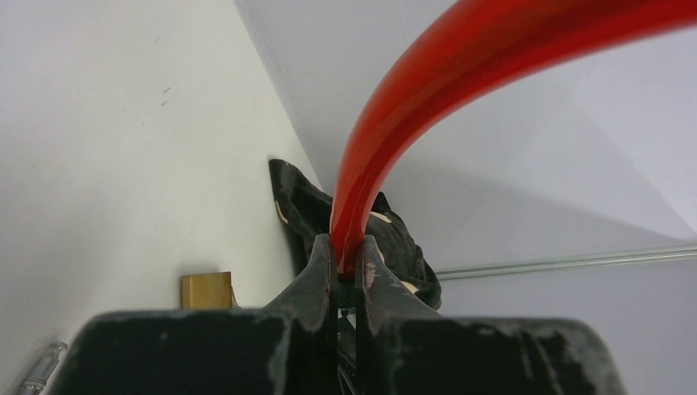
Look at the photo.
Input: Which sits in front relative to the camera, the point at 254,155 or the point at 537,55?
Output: the point at 537,55
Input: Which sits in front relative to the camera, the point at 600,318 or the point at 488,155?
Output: the point at 488,155
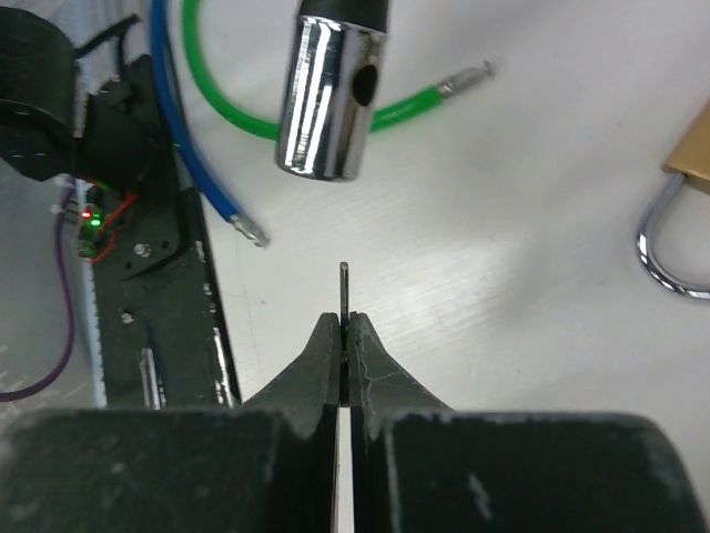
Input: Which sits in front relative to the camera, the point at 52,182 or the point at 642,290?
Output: the point at 642,290
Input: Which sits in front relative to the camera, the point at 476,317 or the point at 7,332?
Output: the point at 476,317
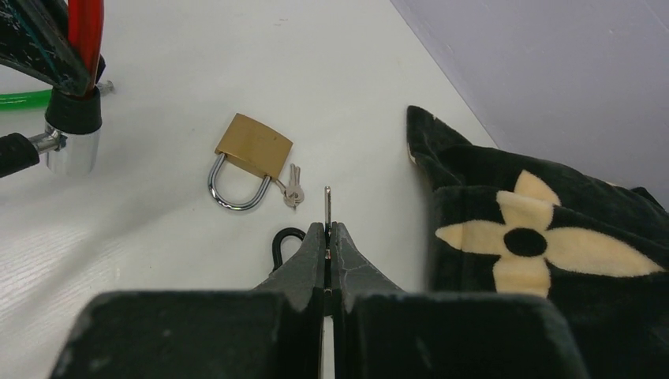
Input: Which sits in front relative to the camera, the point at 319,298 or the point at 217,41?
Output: the point at 319,298
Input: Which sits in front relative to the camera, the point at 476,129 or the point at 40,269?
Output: the point at 40,269
